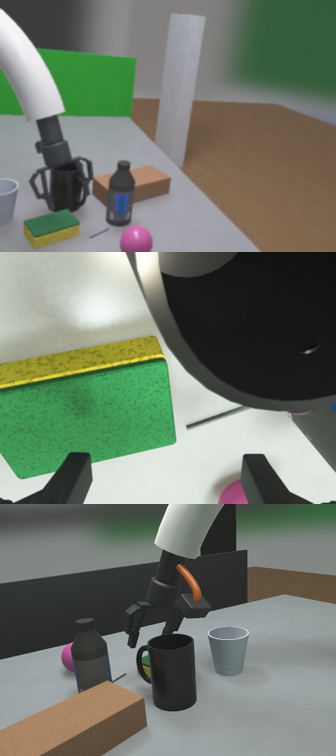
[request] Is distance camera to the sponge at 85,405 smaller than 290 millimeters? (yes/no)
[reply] yes
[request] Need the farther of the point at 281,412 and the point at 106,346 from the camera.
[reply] the point at 281,412
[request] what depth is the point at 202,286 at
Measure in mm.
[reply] 131 millimeters
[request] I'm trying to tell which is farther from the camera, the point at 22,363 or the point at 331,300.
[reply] the point at 22,363
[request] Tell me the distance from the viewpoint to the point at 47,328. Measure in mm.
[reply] 149 millimeters
